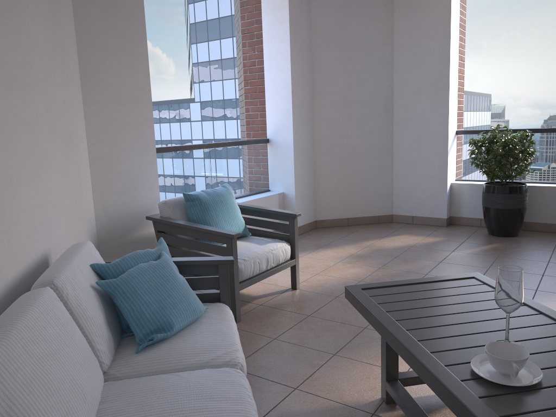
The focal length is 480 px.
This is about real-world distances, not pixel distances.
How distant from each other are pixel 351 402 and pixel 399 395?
0.26 m

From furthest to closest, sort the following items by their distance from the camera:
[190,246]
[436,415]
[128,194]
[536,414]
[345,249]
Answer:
[345,249]
[128,194]
[190,246]
[436,415]
[536,414]

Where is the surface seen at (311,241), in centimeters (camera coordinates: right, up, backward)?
(36, -36, -517)

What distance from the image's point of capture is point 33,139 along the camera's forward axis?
209cm

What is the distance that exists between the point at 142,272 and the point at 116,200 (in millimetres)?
1543

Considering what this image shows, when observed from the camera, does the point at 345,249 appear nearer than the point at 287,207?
Yes

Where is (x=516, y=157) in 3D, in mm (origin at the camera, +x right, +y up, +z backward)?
(2466, 525, -4976)

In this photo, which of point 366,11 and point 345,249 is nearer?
point 345,249

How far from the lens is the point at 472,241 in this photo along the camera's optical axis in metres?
4.93

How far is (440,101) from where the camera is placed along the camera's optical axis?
17.8ft

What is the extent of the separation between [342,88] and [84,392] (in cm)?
481

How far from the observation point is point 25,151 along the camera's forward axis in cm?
198

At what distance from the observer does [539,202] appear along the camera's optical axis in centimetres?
517

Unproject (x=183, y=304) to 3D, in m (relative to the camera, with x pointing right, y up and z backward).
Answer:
(-0.40, -0.41, -2.05)

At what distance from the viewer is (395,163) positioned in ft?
19.2

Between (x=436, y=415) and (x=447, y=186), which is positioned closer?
(x=436, y=415)

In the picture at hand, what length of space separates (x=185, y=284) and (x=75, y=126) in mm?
1390

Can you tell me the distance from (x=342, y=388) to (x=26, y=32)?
7.09ft

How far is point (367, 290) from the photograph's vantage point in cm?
228

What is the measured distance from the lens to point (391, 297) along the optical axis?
2.17 metres

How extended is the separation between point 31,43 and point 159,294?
126cm

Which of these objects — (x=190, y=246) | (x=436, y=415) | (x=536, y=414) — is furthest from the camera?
(x=190, y=246)

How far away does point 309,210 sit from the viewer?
5668mm
